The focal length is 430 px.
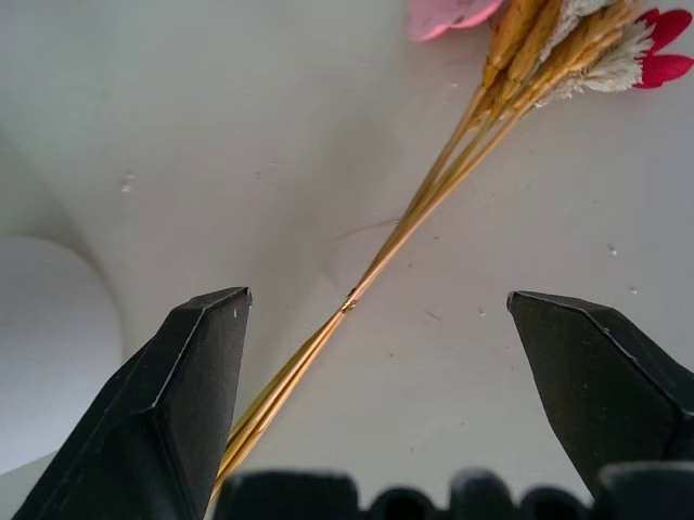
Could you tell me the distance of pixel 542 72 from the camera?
0.144m

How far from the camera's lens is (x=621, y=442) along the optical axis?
0.067 meters

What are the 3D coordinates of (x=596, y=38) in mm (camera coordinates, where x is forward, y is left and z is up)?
(135, -81, 70)

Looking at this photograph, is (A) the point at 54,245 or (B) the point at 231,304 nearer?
(B) the point at 231,304

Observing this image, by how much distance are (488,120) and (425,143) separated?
23 millimetres

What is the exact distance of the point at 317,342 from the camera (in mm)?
149

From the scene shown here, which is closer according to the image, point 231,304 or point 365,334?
point 231,304

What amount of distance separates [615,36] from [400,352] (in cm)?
12.4

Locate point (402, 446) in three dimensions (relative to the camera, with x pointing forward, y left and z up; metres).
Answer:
(0.143, -0.020, -0.063)

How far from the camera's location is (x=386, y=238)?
15.1cm

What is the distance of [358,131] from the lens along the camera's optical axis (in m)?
0.156

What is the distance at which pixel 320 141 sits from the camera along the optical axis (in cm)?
15.7

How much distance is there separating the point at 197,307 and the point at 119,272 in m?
0.099

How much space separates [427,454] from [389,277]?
0.060 m

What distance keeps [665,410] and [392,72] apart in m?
0.134

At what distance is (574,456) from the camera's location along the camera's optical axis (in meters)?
0.079

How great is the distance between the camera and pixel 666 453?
0.061 m

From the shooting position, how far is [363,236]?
0.152 metres

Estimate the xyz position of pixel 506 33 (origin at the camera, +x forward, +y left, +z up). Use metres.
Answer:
(0.140, -0.054, 0.074)
